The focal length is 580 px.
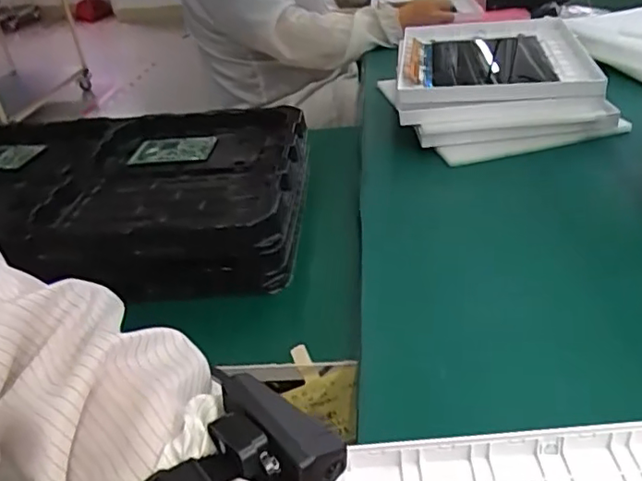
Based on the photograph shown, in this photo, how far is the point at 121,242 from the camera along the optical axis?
0.529 m

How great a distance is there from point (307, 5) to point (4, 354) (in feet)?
4.472

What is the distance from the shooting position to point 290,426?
0.911 feet

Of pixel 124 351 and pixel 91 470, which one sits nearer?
pixel 91 470

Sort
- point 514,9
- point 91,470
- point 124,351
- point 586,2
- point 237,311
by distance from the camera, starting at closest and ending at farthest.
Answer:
point 91,470 < point 124,351 < point 237,311 < point 586,2 < point 514,9

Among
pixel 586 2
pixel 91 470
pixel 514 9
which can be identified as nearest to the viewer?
pixel 91 470

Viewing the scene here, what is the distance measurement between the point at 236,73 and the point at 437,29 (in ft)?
2.283

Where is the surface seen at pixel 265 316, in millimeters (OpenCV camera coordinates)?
(-53, 72, 558)

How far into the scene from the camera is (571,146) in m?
0.737

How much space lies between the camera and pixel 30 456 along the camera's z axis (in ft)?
0.886

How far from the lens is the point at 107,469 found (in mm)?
266

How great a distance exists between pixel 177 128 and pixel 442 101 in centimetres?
35.9

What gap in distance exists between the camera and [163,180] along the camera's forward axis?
2.246 ft

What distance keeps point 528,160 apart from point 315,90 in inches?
37.87

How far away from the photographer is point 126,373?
30.9cm

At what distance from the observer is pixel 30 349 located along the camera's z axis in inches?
12.35

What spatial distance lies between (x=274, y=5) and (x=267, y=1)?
0.044 m

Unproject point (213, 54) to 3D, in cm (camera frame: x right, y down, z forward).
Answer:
(-28.7, -50.2, 156.7)

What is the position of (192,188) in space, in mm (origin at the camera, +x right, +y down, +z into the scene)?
(-145, -59, 665)

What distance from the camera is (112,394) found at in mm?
291

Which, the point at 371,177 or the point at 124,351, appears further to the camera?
the point at 371,177

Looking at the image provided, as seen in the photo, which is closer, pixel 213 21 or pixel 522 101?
pixel 522 101

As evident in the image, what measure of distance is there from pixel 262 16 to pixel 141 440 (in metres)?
1.135
